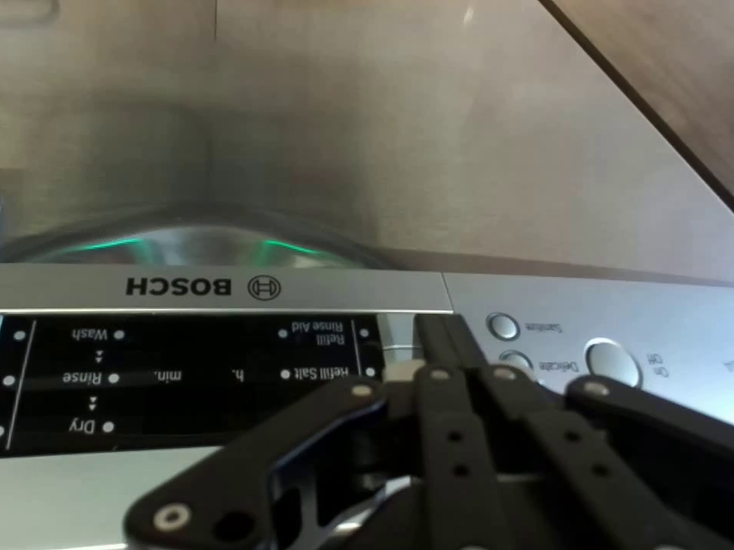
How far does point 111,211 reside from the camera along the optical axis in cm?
22.6

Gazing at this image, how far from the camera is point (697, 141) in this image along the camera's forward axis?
1.277ft

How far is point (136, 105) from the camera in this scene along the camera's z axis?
28.0cm

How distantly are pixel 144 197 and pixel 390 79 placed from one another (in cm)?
18.5

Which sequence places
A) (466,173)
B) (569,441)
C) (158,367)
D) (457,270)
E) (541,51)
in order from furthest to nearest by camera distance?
(541,51), (466,173), (457,270), (158,367), (569,441)

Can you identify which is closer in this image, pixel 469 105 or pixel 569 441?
pixel 569 441

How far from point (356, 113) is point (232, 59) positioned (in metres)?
0.085

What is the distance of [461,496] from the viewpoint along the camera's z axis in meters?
0.082

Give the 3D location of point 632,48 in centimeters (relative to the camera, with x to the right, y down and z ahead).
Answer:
(22.4, -19.2, 48.7)

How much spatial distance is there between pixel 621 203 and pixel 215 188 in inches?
8.42

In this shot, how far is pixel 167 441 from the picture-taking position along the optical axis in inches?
6.29

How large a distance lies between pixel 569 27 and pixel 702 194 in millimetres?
229

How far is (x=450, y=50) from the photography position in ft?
1.331

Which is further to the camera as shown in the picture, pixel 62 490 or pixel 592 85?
pixel 592 85

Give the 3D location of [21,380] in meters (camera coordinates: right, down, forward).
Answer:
(-0.101, 0.031, 0.159)

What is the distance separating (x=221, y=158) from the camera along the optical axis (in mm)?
265

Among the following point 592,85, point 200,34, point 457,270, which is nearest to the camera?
point 457,270

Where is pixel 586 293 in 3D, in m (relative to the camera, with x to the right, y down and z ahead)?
(0.091, 0.008, 0.239)

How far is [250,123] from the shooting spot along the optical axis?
11.44 inches

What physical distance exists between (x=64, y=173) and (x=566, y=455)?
228mm

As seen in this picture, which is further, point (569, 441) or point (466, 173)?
point (466, 173)

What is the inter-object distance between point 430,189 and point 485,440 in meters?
0.199

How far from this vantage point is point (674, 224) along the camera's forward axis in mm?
306
